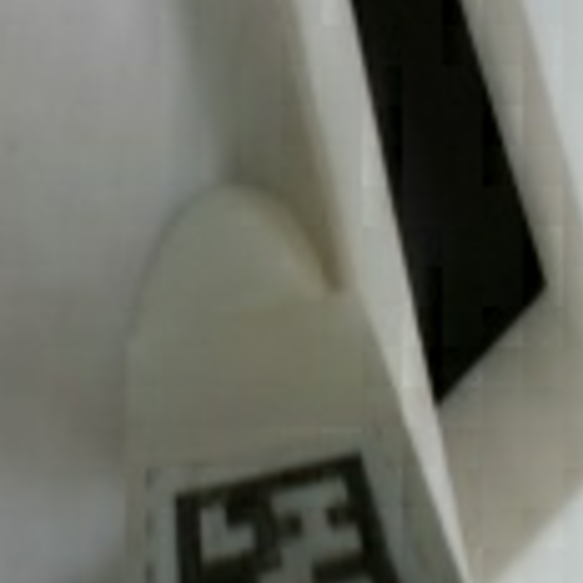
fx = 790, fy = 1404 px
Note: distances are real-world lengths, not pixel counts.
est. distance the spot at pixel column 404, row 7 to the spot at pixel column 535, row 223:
0.03 meters
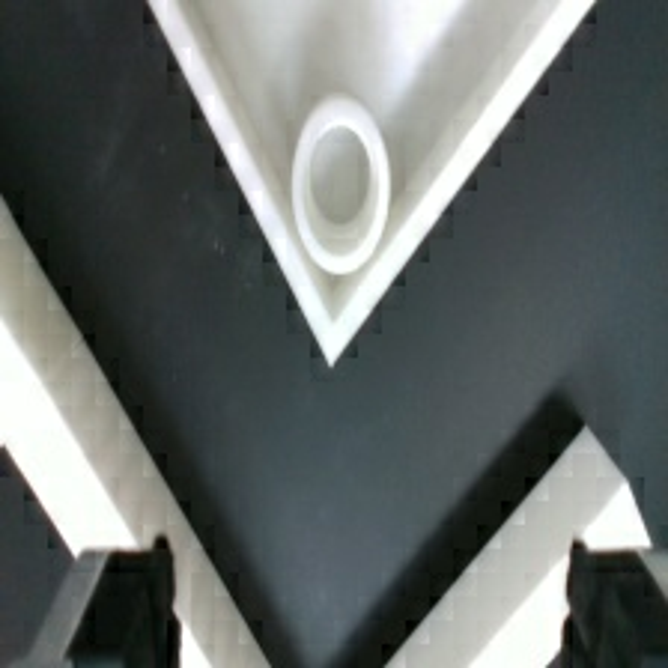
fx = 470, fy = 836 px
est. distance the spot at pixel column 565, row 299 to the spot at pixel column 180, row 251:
0.15 meters
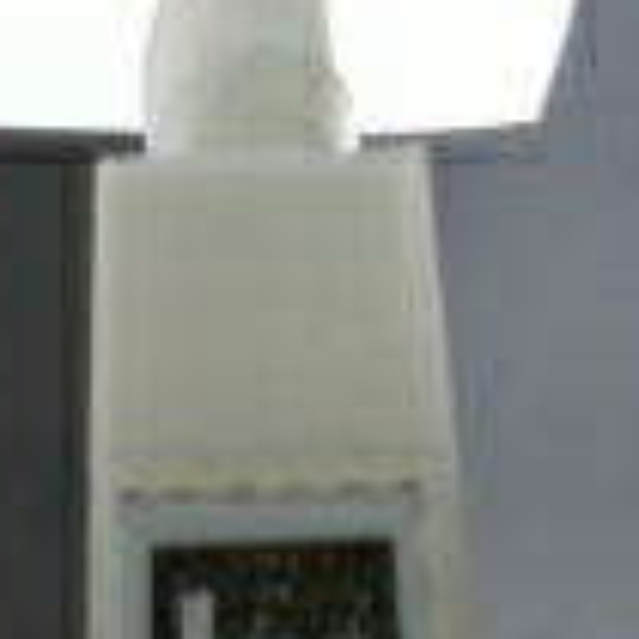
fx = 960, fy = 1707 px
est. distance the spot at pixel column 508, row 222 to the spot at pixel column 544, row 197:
0.01 meters
